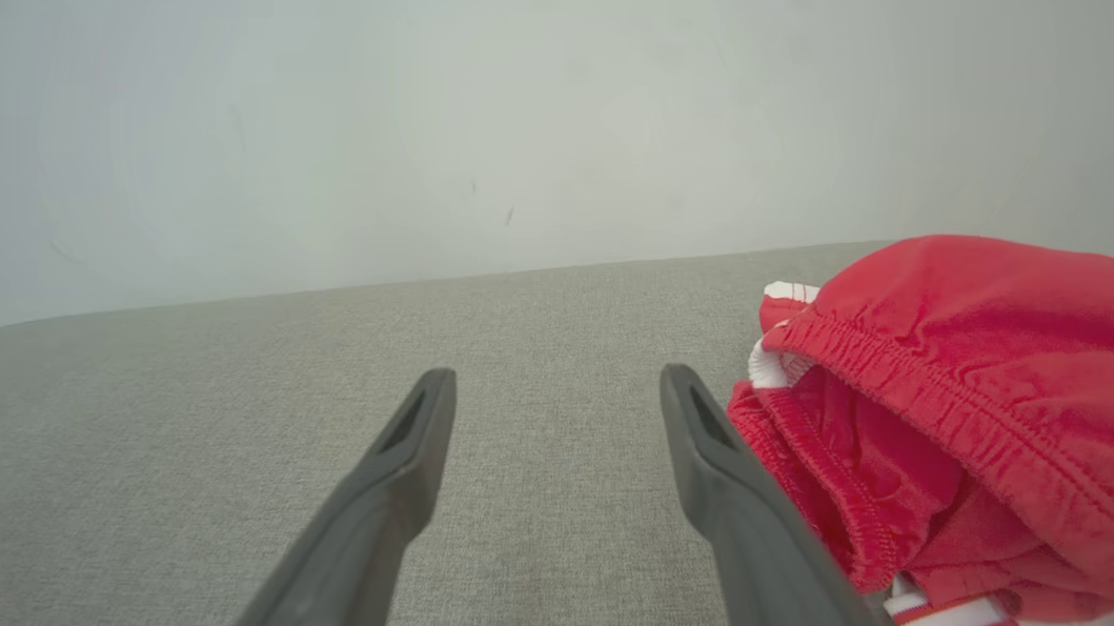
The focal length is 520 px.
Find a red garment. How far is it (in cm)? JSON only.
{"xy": [999, 446], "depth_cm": 12.4}
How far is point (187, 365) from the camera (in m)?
0.33
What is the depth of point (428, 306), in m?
0.37
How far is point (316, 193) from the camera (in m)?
0.55
